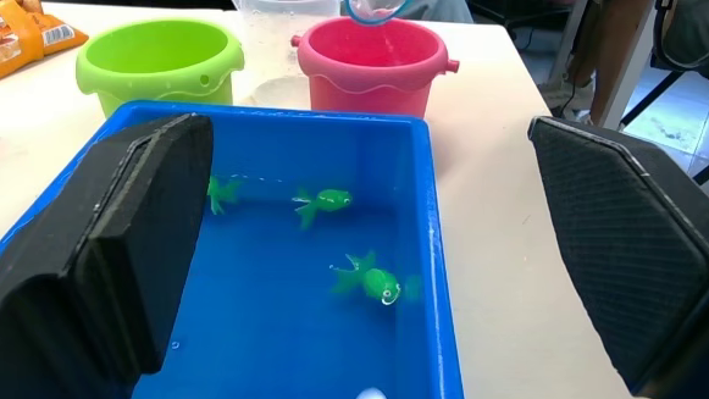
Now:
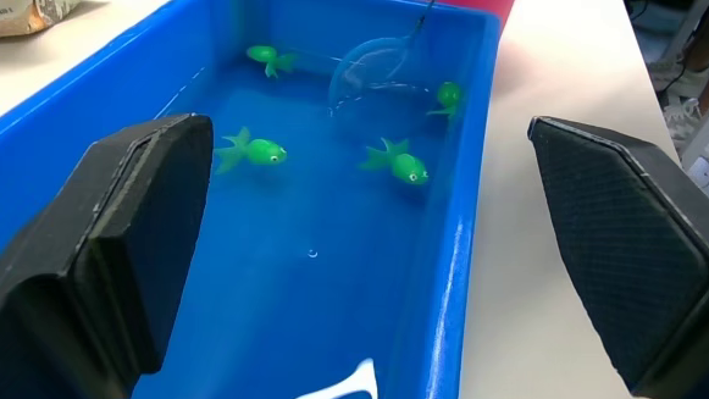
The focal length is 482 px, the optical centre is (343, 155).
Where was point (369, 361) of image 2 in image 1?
out of view
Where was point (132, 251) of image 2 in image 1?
on the gripper
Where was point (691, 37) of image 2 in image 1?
[570, 55]
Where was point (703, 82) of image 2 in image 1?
[590, 95]
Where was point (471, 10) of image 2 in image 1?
[396, 117]
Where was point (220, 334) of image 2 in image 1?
out of view
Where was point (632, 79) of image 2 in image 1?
hidden
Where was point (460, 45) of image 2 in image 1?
[392, 153]
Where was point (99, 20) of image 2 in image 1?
out of view
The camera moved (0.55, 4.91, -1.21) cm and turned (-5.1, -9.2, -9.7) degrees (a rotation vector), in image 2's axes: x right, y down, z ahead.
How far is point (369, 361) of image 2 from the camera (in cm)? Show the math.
Same point in image 1: out of view, so can't triangulate
Depth ≈ 18.2 cm
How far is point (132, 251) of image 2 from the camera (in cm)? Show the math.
Same point in image 1: it moves with the camera, so can't triangulate
Depth ≈ 5.9 cm
